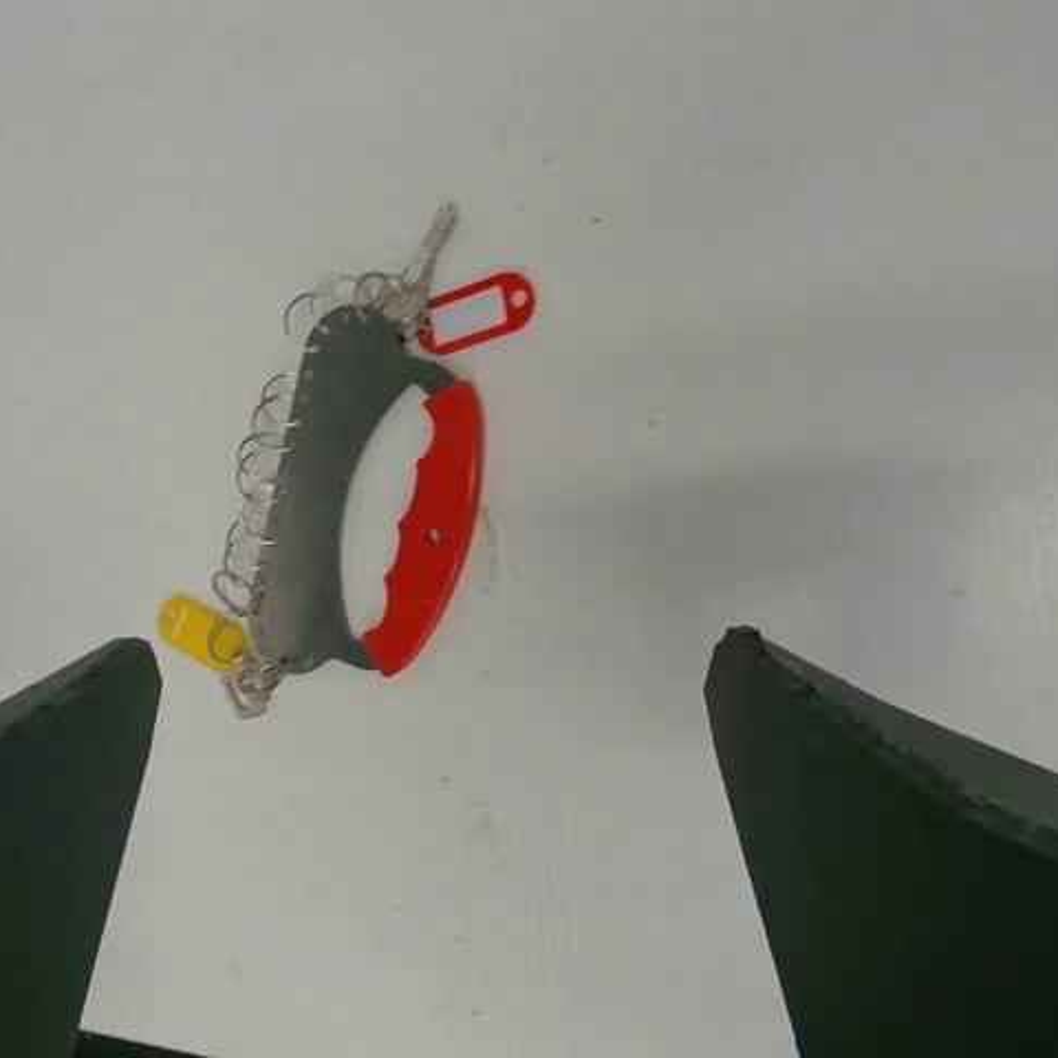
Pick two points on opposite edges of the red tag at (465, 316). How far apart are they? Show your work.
Real size ~ 4.6 cm
Edge pixels: (421, 332), (533, 293)
Apparent size = sqrt((533 - 421)**2 + (332 - 293)**2) = 119 px
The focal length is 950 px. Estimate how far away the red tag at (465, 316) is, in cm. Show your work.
Distance = focal length * real size / apparent size = 950 * 4.6 / 119 = 36.7 cm
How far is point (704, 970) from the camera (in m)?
0.332
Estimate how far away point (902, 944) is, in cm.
8.9
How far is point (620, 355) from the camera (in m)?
0.335
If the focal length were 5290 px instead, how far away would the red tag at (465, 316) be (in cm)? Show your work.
Distance = focal length * real size / apparent size = 5290 * 4.6 / 119 = 204.5 cm
